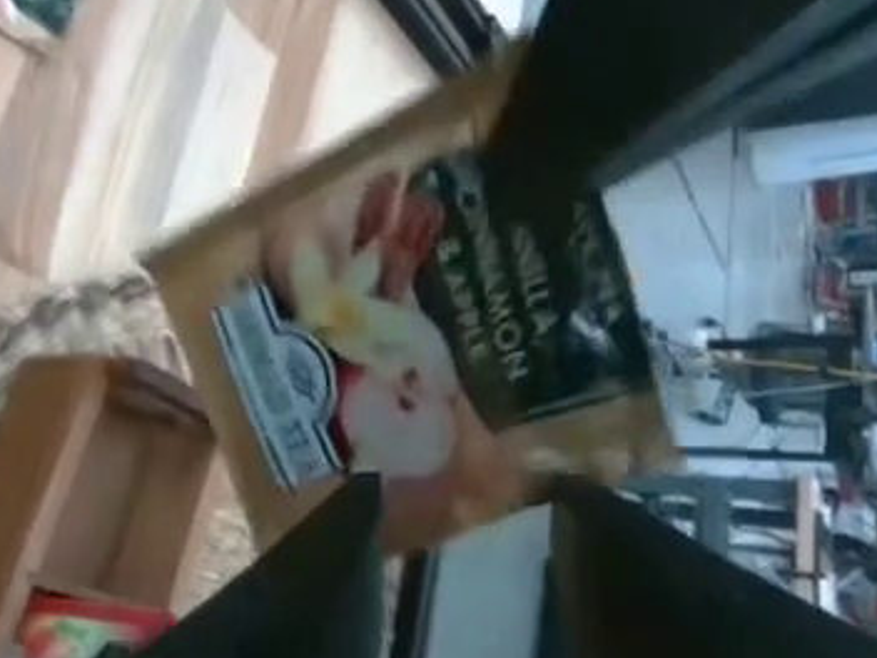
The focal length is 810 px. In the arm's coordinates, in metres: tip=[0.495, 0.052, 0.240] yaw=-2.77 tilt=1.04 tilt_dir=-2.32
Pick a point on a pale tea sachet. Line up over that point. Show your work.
Pale tea sachet: pixel (402, 342)
Going straight down, the gripper lands at: (305, 483)
Offset right in the picture ≈ 0.003 m
Offset up in the picture ≈ 0.022 m
Picture right, in the arm's axes = (cos(yaw), sin(yaw)) = (cos(-2.77), sin(-2.77)) = (-0.932, -0.363)
Picture up, in the arm's axes = (-sin(yaw), cos(yaw)) = (0.363, -0.932)
Move = offset right × picture right + offset up × picture up = 0.003 × (-0.932, -0.363) + 0.022 × (0.363, -0.932) = (0.005, -0.022) m
Target = tip + move = (0.495, 0.052) + (0.005, -0.022) = (0.500, 0.030) m
Length of the move = √(0.005² + (-0.022)²) = 0.023 m
Lined up before the move (within 0.02 m)? 0.023 ≥ 0.02, so no
